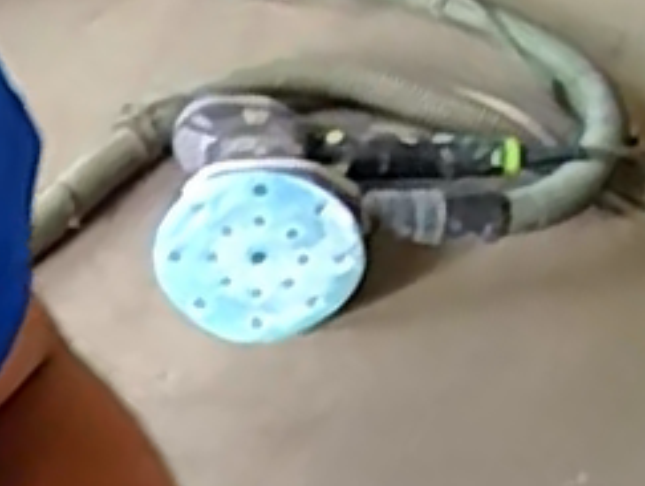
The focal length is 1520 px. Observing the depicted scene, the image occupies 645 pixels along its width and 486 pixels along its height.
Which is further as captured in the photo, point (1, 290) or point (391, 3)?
point (391, 3)

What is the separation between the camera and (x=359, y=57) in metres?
1.32

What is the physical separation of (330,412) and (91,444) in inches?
29.76

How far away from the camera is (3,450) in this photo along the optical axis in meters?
0.38

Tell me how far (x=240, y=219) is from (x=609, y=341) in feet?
1.12

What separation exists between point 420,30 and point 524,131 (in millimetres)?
176

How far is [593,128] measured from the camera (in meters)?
1.25

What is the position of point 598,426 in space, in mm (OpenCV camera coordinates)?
(211, 141, 1185)

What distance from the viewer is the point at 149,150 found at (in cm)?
120.4

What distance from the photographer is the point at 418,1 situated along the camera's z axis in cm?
134.3

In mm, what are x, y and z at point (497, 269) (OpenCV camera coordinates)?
(140, 22, 1236)

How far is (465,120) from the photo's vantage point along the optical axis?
1210 millimetres

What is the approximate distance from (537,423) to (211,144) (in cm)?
32.4

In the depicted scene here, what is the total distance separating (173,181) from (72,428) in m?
0.80

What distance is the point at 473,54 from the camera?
1316 millimetres

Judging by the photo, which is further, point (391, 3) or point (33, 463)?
point (391, 3)

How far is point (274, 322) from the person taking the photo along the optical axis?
1119 millimetres

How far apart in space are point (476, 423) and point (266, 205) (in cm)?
24.1

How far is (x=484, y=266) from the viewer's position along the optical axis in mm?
1224

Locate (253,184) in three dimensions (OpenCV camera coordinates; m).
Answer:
(-0.048, -0.040, 1.051)
